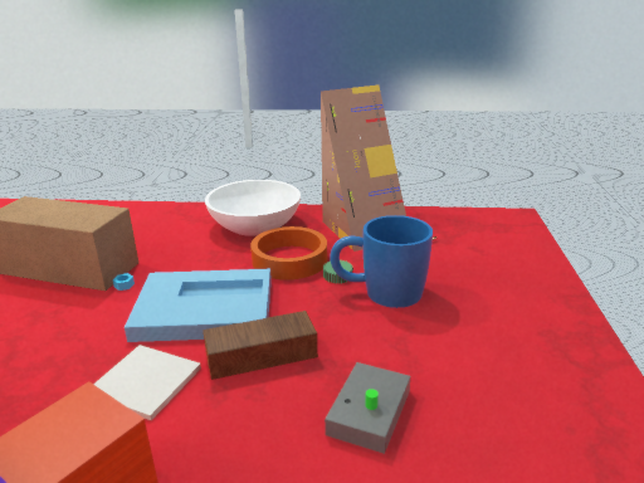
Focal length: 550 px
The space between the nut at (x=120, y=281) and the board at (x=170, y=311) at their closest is 0.9 inches.
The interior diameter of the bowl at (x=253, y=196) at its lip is 4.7 inches.
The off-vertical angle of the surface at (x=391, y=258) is 1 degree.
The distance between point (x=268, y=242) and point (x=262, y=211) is 4.4 inches.
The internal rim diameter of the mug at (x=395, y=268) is 2.6 inches.
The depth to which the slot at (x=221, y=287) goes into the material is 0.4 inches.
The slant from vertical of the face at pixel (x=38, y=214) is 90 degrees.
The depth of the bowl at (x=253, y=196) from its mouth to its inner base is 1.6 inches.
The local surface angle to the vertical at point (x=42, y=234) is 0 degrees.
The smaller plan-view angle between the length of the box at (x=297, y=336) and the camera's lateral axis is 17 degrees.
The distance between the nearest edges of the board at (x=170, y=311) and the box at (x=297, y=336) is 0.3 inches.
